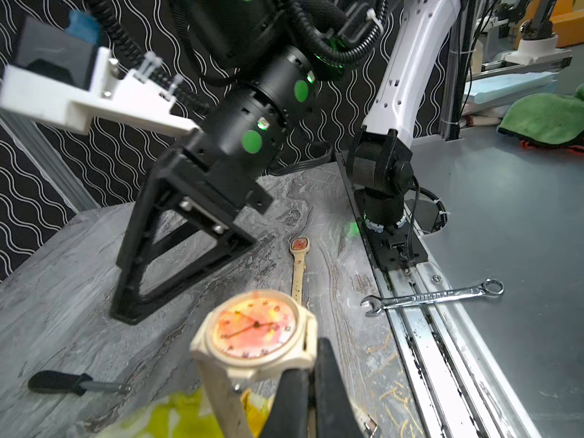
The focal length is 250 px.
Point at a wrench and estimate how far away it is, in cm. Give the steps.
Position in the image: (491, 288)
Endpoints: (370, 305), (503, 287)
Size in the image = sqrt((503 - 370)**2 + (305 - 287)**2) = 134 px
True size ~ 16.5 cm
Distance = focal length * true size / size in the image = 250 * 16.5 / 134 = 30.8 cm
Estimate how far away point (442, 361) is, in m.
0.27
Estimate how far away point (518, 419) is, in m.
0.22
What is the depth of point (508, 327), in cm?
27.9
